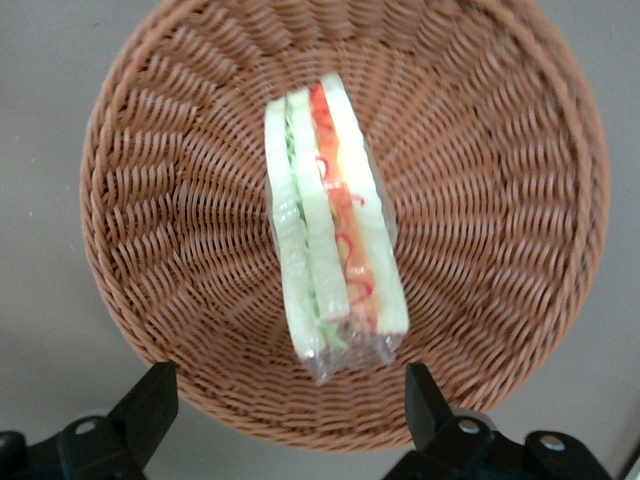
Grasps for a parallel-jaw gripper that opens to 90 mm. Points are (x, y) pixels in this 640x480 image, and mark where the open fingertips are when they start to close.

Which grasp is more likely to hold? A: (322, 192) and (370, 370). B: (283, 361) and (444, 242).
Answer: B

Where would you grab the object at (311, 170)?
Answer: [[265, 274], [414, 247]]

